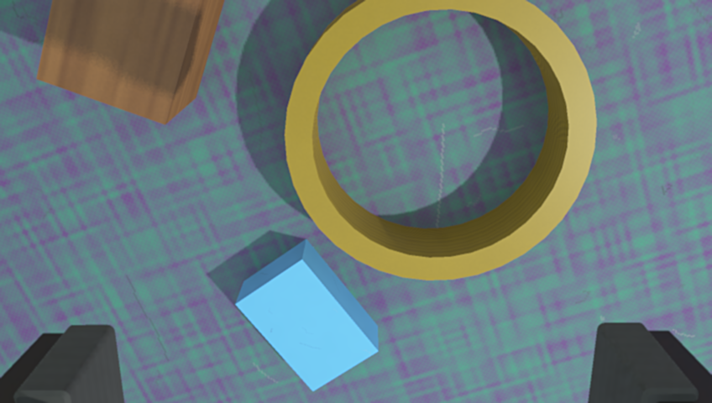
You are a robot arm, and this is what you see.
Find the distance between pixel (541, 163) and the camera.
~22.2cm
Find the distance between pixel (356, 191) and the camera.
~23.2cm
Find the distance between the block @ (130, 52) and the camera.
~18.1cm
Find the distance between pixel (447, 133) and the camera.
~22.5cm
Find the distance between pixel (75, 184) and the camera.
~23.3cm
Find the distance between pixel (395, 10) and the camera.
~18.8cm
